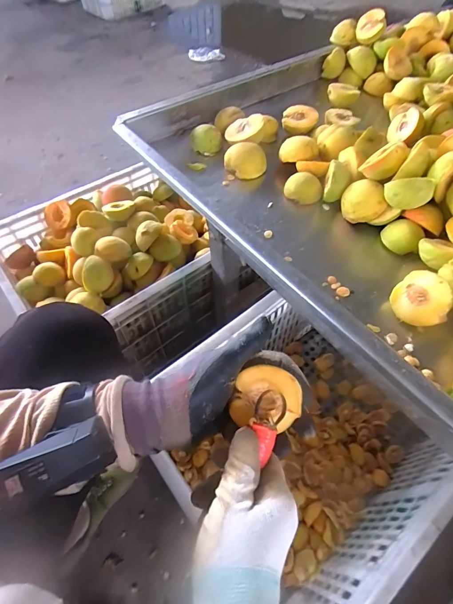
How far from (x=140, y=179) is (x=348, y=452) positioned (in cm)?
78.0

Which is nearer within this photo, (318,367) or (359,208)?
(359,208)

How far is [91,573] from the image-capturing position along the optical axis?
0.59 meters

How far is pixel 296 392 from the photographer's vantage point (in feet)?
0.92

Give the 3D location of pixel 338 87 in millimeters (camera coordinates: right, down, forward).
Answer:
(223, -429, 670)

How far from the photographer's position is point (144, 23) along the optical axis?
6.374 feet

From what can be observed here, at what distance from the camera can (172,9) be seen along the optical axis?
1.89 meters

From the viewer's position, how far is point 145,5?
73.07 inches

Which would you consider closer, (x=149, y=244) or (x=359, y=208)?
(x=359, y=208)

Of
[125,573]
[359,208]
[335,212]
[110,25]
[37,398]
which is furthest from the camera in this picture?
[110,25]

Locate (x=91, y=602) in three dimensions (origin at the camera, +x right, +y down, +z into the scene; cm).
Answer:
(-22.7, 50.6, 56.4)

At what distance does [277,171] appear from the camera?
61.6 cm

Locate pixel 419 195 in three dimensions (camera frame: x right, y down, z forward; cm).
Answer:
(24.3, -13.4, 42.2)

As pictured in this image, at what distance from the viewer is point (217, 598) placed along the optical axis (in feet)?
0.64

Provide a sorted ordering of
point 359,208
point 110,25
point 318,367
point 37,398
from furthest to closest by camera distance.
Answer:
point 110,25, point 318,367, point 359,208, point 37,398

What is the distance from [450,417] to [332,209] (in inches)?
13.21

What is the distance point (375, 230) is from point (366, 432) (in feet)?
1.40

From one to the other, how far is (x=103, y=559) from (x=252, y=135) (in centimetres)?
78.7

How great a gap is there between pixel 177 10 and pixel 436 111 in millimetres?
2033

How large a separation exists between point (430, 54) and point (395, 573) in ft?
3.07

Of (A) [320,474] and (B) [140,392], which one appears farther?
(A) [320,474]

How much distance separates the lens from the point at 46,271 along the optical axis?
2.227 feet

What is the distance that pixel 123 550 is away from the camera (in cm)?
60.5
